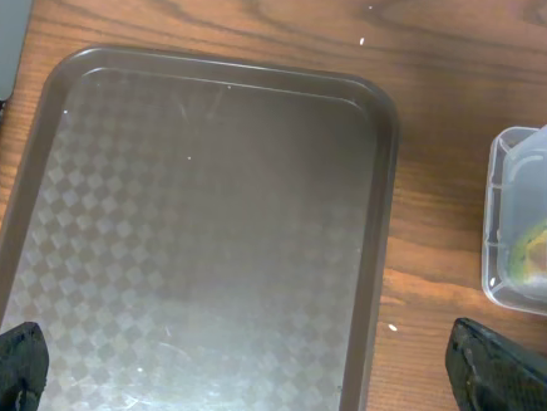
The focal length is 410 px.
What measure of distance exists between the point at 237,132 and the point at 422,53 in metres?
0.171

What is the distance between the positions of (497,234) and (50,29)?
0.424 metres

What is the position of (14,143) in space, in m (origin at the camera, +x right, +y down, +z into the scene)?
(-0.232, -0.055, 0.344)

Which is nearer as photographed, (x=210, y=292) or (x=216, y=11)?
(x=210, y=292)

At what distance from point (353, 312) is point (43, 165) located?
0.285 meters

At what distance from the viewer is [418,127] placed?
0.344 meters

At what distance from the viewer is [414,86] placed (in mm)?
351

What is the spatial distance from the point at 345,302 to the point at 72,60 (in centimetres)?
31.5

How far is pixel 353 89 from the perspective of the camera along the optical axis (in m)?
0.348

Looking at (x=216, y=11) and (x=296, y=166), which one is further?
(x=216, y=11)

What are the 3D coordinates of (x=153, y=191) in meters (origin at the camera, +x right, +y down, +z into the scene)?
(-0.100, -0.012, 0.333)

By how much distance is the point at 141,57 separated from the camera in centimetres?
35.6

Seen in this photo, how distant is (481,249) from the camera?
32.4cm

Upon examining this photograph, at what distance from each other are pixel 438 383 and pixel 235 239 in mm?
183

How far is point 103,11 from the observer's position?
1.211ft

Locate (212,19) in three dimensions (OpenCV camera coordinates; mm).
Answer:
(-56, -168, 366)

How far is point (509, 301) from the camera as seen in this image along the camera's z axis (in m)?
0.313

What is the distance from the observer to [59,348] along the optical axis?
307 millimetres

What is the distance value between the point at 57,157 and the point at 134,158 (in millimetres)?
70

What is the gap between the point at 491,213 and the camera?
1.056 feet

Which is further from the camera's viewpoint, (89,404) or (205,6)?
(205,6)
